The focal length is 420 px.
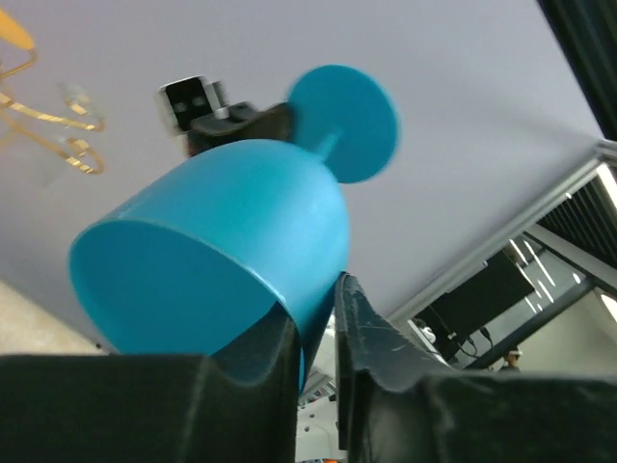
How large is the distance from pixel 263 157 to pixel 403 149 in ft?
2.02

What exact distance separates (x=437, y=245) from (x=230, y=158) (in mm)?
714

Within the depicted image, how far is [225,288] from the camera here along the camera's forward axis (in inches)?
6.43

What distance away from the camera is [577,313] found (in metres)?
3.95

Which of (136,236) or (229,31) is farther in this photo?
(229,31)

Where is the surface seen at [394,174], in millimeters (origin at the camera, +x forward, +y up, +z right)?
(737, 102, 154)

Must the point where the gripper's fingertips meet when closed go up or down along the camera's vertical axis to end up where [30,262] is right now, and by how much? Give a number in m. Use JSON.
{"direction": "down", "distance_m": 0.034}

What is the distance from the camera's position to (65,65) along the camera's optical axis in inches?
24.54

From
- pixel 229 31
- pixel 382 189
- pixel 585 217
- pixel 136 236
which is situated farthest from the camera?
pixel 585 217

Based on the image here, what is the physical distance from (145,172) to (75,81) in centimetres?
16.3

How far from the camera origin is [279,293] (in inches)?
4.32

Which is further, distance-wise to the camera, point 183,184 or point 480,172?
point 480,172

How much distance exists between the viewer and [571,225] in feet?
13.82

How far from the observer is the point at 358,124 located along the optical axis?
0.25 metres

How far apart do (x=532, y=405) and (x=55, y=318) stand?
813mm

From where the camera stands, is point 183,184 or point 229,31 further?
point 229,31

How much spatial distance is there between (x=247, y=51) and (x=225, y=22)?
1.98 inches

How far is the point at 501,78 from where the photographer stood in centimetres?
69.3

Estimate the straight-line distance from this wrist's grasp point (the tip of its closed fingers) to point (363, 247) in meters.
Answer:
0.64

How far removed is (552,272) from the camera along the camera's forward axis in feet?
13.87

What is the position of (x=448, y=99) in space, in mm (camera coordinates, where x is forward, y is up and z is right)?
(697, 223, 238)

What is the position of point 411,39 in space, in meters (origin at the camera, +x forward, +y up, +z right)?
(0.656, 0.306, 0.164)

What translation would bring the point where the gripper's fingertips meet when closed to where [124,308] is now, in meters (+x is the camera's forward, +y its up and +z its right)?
(0.003, -0.008, -0.071)

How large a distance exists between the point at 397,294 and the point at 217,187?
747 millimetres

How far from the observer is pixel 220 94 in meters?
0.38

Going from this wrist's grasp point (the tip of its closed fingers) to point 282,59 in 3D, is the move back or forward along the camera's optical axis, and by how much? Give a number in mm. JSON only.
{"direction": "forward", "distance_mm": 500}

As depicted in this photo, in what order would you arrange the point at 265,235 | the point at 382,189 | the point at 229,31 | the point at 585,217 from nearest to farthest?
the point at 265,235 < the point at 229,31 < the point at 382,189 < the point at 585,217
